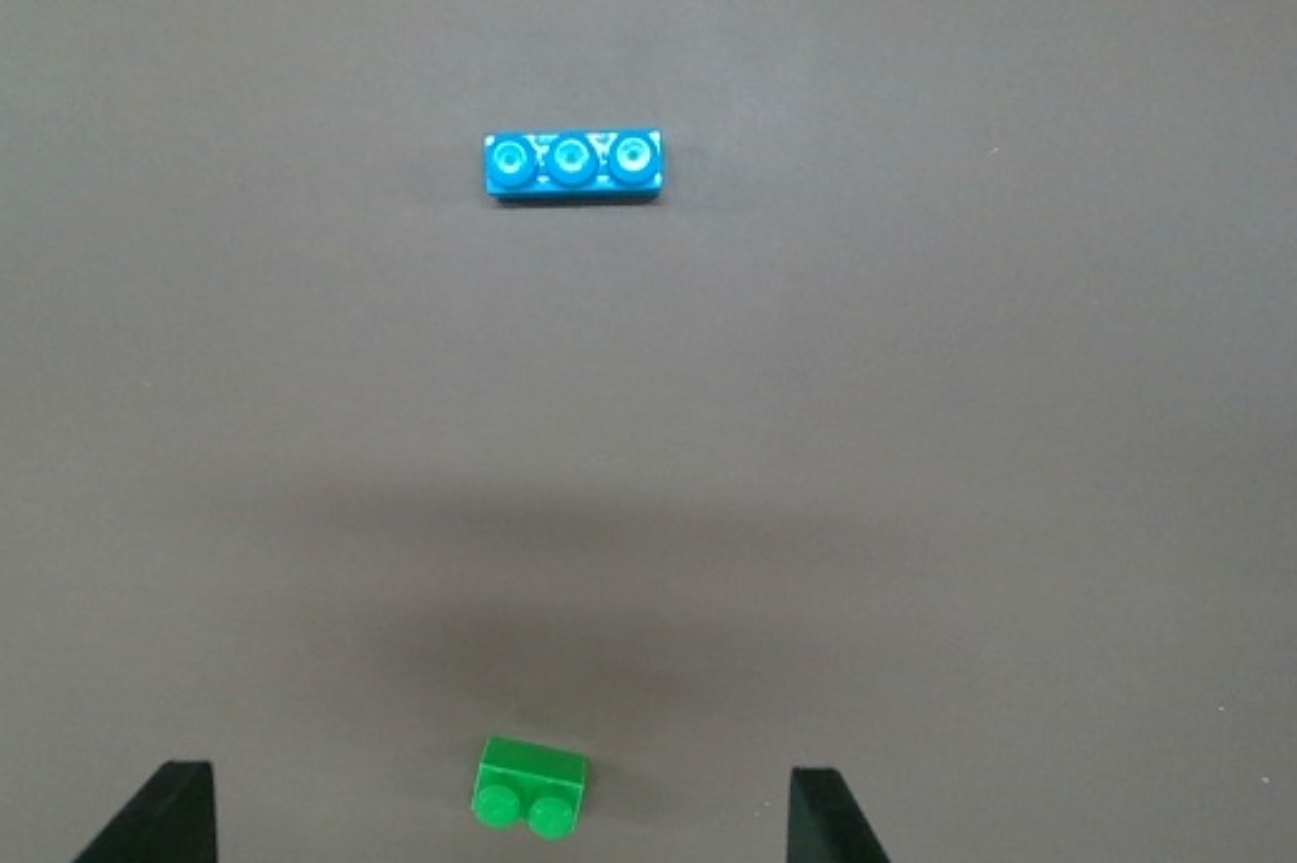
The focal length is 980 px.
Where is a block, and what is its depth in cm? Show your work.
Position in the image: (528, 783)
Edge pixels: (479, 778), (582, 800)
Span in pixels = sqrt((582 - 479)**2 + (800 - 778)**2) = 105 px
Actual span ~ 6.2 cm
Distance from the camera = focal length * actual span / span in pixels = 980 * 6.2 / 105 = 57.9 cm
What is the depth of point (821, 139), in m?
0.543
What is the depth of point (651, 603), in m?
0.587
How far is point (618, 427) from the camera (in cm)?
57.2
